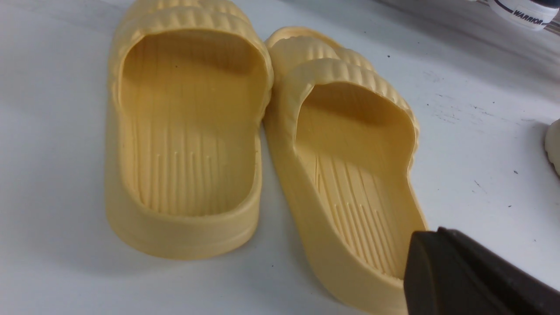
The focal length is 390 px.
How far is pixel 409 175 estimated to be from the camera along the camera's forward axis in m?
0.271

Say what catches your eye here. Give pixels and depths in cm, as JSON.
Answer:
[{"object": "yellow slipper", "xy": [350, 175], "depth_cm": 26.8}]

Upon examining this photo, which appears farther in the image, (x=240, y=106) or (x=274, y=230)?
(x=240, y=106)

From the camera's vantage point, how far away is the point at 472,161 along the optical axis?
1.168ft

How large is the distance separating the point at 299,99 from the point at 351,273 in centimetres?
10.5

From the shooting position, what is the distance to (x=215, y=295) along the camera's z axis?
19.8cm

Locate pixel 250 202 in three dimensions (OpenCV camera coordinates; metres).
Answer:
(-0.016, 0.021, 0.206)

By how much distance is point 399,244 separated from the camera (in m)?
0.237

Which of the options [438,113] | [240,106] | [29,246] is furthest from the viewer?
[438,113]

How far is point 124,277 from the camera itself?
18.9 cm

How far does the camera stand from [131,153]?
0.702 feet

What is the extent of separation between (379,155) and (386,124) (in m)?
0.022

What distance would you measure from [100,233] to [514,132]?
0.406 m

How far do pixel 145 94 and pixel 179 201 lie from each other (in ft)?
0.278

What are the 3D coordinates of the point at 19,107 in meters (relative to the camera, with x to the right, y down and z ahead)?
(-0.155, -0.032, 0.234)

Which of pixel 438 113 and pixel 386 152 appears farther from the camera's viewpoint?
pixel 438 113

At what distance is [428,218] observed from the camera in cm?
28.6

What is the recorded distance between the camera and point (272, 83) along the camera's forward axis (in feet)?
0.840
